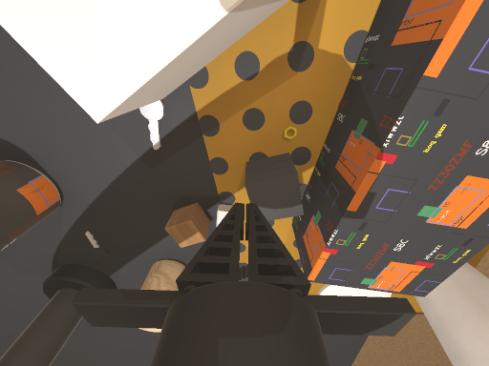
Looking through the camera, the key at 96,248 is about 0.250 m away.
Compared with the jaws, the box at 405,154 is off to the right.
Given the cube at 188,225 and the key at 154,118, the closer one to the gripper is the cube.
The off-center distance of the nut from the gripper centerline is 0.038 m right.
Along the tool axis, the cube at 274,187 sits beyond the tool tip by 0.022 m.
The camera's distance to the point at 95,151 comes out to 0.182 m.
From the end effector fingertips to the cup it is 0.227 m.
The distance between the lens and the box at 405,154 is 0.100 m.
